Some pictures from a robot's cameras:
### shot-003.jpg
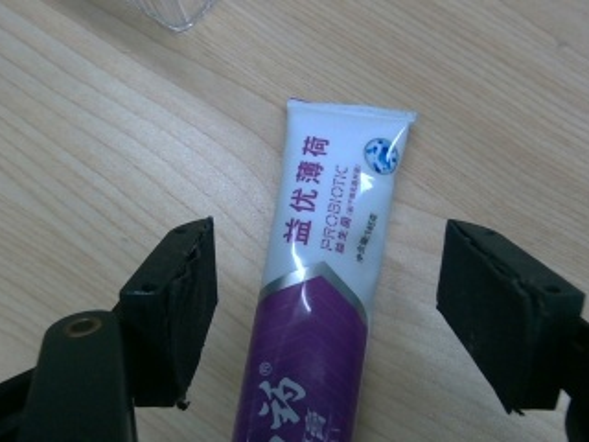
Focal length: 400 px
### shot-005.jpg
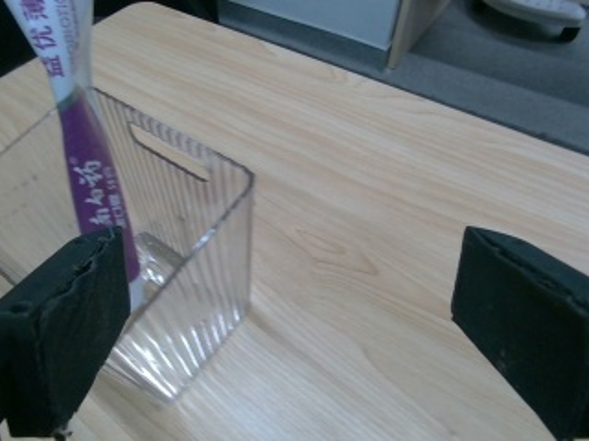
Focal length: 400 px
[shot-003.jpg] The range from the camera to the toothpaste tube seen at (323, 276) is 0.118 m.
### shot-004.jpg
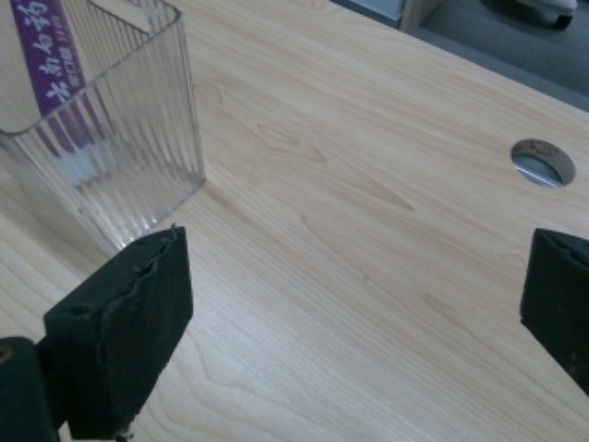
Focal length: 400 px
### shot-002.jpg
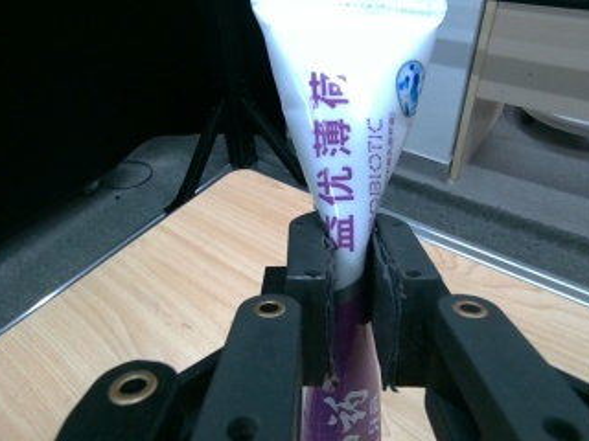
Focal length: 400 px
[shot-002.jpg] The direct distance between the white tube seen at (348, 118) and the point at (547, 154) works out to 1.714 m.
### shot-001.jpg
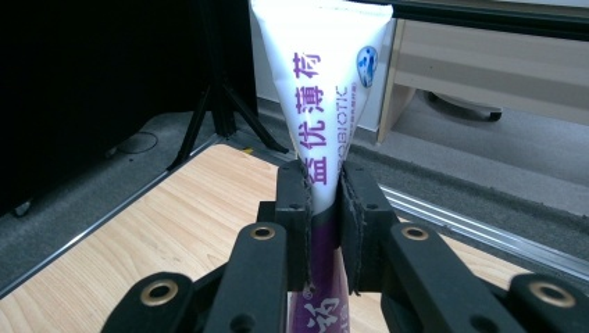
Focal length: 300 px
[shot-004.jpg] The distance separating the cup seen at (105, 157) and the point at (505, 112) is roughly 0.303 m.
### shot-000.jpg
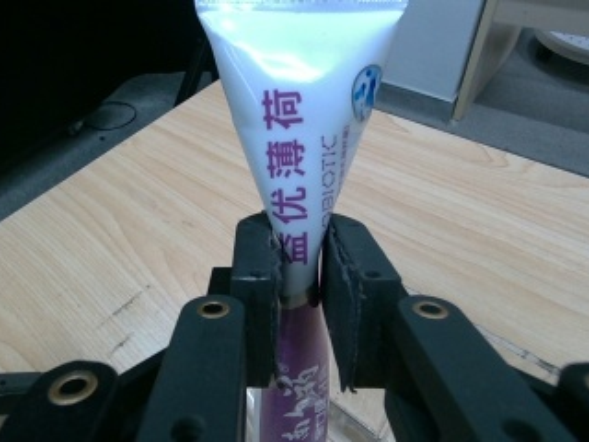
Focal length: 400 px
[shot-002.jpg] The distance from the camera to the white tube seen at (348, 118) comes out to 0.079 m.
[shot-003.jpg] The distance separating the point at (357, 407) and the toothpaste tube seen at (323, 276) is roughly 0.041 m.
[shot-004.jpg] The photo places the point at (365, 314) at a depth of 0.228 m.
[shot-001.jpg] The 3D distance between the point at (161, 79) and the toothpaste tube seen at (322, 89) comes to 1.625 m.
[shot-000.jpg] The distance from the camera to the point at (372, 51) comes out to 0.072 m.
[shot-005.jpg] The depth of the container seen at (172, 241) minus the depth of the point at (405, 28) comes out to -1.083 m.
